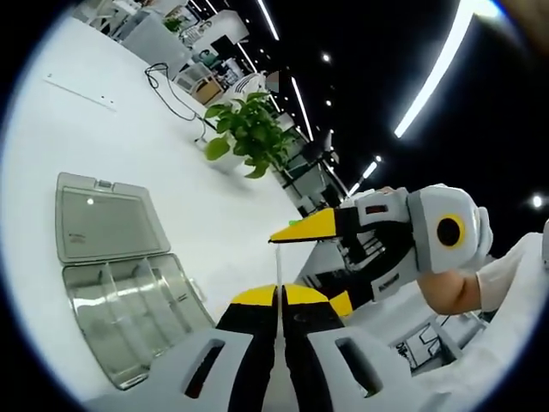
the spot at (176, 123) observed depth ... 0.53 meters.
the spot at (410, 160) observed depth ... 2.92 meters.
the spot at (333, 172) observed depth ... 5.61 meters.
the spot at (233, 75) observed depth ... 4.01 meters.
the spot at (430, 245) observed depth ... 0.11 meters.
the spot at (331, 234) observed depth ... 0.12 meters.
